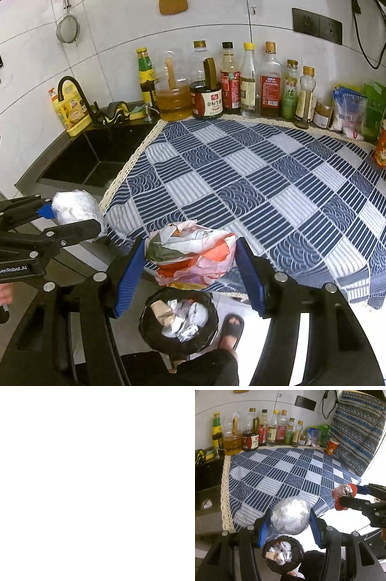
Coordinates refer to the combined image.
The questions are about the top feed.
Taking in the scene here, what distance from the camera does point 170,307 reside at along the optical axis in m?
0.530

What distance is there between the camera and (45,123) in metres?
0.538

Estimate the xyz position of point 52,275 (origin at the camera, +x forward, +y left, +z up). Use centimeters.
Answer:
(65.5, 71.4, -41.9)

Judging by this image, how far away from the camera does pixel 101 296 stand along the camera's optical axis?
0.202 feet

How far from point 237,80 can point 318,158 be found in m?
0.318

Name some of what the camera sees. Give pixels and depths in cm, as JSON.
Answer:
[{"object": "crumpled wrapper", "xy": [191, 256], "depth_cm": 9.9}]

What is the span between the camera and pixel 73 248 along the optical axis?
0.802 metres

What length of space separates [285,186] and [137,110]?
567 mm

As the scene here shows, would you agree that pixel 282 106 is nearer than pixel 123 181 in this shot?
No

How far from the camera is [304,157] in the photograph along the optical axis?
37.9 cm

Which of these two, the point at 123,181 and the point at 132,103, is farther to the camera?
the point at 132,103

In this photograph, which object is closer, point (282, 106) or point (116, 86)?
point (282, 106)

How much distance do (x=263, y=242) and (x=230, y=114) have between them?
439 millimetres

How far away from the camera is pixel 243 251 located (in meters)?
0.096

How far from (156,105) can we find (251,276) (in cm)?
64.5

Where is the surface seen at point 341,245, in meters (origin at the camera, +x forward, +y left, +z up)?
(0.231, -0.259, -0.089)

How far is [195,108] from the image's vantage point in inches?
20.44

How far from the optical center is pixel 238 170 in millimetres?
375
